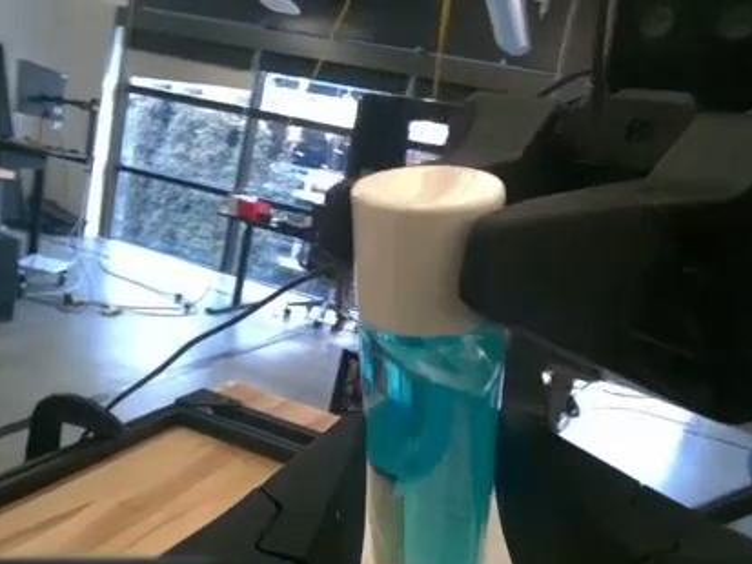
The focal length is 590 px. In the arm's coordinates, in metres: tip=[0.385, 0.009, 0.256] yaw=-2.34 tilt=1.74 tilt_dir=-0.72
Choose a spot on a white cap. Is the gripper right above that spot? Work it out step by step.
White cap: at (419, 202)
Where the gripper would land: (406, 537)
Gap right in the image ≈ -0.014 m (measured parallel to the ground, though from here the point appears right of the landing spot)
Gap up in the image ≈ -0.018 m (measured parallel to the ground, though from here the point appears above the landing spot)
Image right, in the arm's axes = (cos(yaw), sin(yaw)) = (cos(-2.34), sin(-2.34)) = (-0.696, -0.718)
Image up, in the arm's axes = (-sin(yaw), cos(yaw)) = (0.718, -0.696)
Move = gap right · image right + gap up · image up = -0.014 · (-0.696, -0.718) + (-0.018) · (0.718, -0.696) = (-0.003, 0.023) m
Goal = tip + move = (0.385, 0.009) + (-0.003, 0.023) = (0.382, 0.032) m
Distance to move = √((-0.003)² + 0.023²) = 0.023 m
Lined up (within 0.02 m)? 0.023 ≥ 0.02, so no
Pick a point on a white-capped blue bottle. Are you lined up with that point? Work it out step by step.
White-capped blue bottle: at (432, 346)
Where the gripper would land: (406, 537)
Gap right in the image ≈ -0.007 m (measured parallel to the ground, though from here the point appears right of the landing spot)
Gap up in the image ≈ -0.015 m (measured parallel to the ground, though from here the point appears above the landing spot)
Image right, in the arm's axes = (cos(yaw), sin(yaw)) = (cos(-2.34), sin(-2.34)) = (-0.696, -0.718)
Image up, in the arm's axes = (-sin(yaw), cos(yaw)) = (0.718, -0.696)
Move = gap right · image right + gap up · image up = -0.007 · (-0.696, -0.718) + (-0.015) · (0.718, -0.696) = (-0.006, 0.015) m
Goal = tip + move = (0.385, 0.009) + (-0.006, 0.015) = (0.379, 0.024) m
Distance to move = √((-0.006)² + 0.015²) = 0.016 m
Lined up (within 0.02 m)? 0.016 < 0.02, so yes
